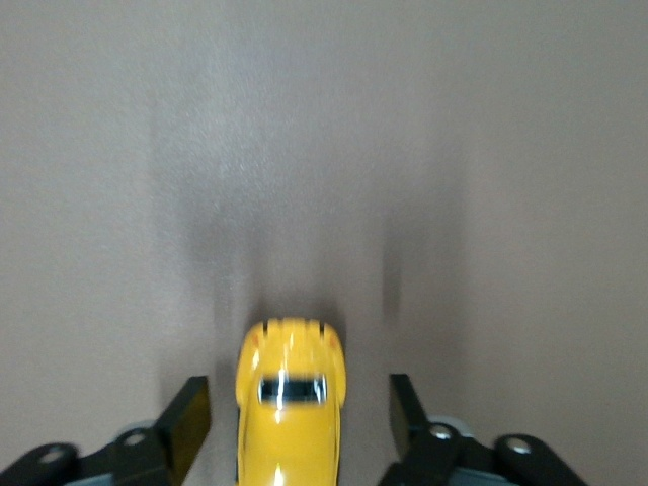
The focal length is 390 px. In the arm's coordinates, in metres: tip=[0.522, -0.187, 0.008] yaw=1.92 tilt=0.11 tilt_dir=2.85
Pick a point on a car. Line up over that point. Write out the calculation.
Car: at (291, 400)
Where the gripper would land: (300, 387)
Offset right in the image ≈ -0.004 m
Offset up in the image ≈ 0.006 m, after correcting for the viewing angle (in raw pixels, the point is below the landing spot)
Image right, in the arm's axes = (cos(yaw), sin(yaw)) = (cos(1.92), sin(1.92)) = (-0.342, 0.940)
Image up, in the arm's axes = (-sin(yaw), cos(yaw)) = (-0.940, -0.342)
Move = offset right * image right + offset up * image up = -0.004 * (-0.342, 0.940) + 0.006 * (-0.940, -0.342) = (-0.004, -0.006) m
Target = tip + move = (0.522, -0.187) + (-0.004, -0.006) = (0.518, -0.193) m
Length of the move = sqrt((-0.004)^2 + (-0.006)^2) = 0.007 m
Lined up to begin with (within 0.02 m)? 0.007 < 0.02, so yes
